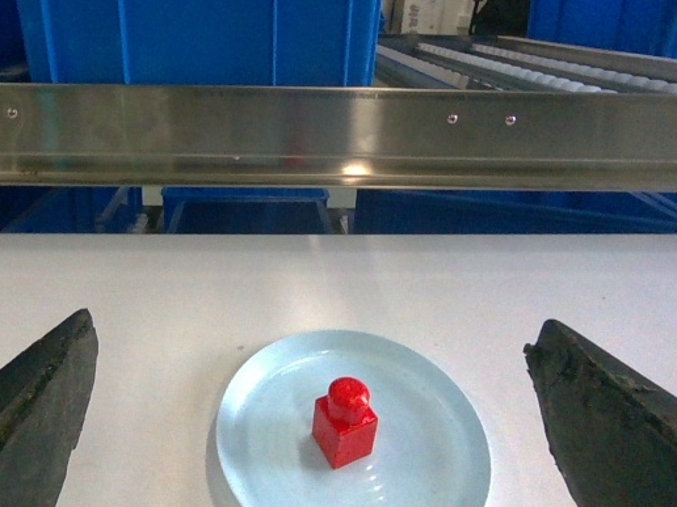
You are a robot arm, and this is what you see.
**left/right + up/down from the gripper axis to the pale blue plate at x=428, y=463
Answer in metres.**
To line the gripper up with the pale blue plate at x=428, y=463 in its own frame, it should move 0.097 metres to the right and 0.246 metres down.

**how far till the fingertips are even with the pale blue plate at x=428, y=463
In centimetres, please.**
Looks like 14.0 centimetres.

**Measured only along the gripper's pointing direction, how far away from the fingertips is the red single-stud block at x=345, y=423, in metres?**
0.142 metres more.

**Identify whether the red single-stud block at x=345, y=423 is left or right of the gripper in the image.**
Going by the photo, right.

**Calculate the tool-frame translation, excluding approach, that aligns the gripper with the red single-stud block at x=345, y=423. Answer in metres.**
Go 0.040 metres to the right and 0.211 metres down.

